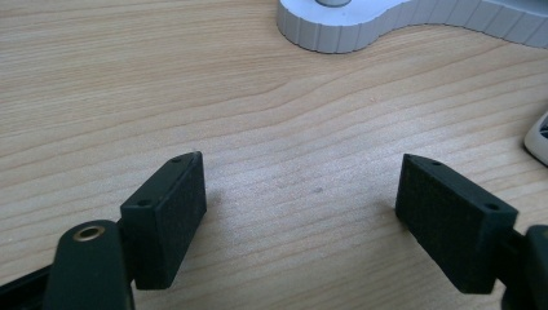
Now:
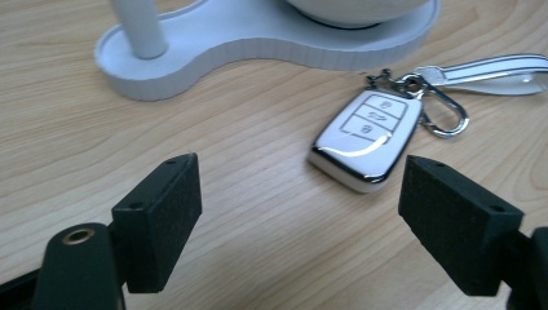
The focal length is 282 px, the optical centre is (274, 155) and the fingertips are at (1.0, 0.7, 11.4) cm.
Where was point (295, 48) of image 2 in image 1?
[502, 15]
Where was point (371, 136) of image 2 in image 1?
out of view
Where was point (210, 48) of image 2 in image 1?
[402, 3]
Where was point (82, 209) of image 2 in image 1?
[261, 153]
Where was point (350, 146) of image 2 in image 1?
out of view
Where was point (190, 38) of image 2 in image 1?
out of view
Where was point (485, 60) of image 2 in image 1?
out of view
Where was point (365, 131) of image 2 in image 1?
out of view
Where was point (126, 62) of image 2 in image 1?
[308, 6]
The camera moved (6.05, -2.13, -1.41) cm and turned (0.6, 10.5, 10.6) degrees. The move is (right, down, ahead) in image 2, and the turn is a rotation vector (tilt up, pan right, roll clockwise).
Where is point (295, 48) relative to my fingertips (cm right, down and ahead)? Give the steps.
In image 1: (502, 15)
Lens distortion: small
Without the rotation = (502, 15) rotated by (-0.6, -10.5, -10.6) degrees = (402, 3)
Disparity in x = 402 - 295 = 107 px
Pixels from centre = 402 - 274 = 128 px
Depth = (focal length * move right - pixels from centre * move ahead) / disparity = (282 * 6.05 - 128 * (-1.41)) / 107 = (1706.1 - (-180.48)) / 107 = 1886.58 / 107 = 17.6 cm
Right of the camera = (x - centre x) * depth / focal length = (295 - 274) * 17.6 / 282 = 1.3 cm
Down from the camera = (y - centre y) * depth / focal length = (48 - 155) * 17.6 / 282 = -6.7 cm
Offset = (right, down, depth) - fingertips = (1.3, -6.7, 17.6) - (1.0, 0.7, 11.4) = (0.3, -7.4, 6.2) cm
Between the fingers? no
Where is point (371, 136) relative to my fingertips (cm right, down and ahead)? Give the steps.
In image 1: out of view, so can't triangulate
Depth by eye ≈ 13.8 cm
Right of the camera = (x - centre x) * depth / focal length = (371 - 274) * 13.8 / 282 = 4.7 cm
Down from the camera = (y - centre y) * depth / focal length = (136 - 155) * 13.8 / 282 = -0.9 cm
Offset = (right, down, depth) - fingertips = (4.7, -0.9, 13.8) - (1.0, 0.7, 11.4) = (3.7, -1.6, 2.4) cm
Between the fingers? no
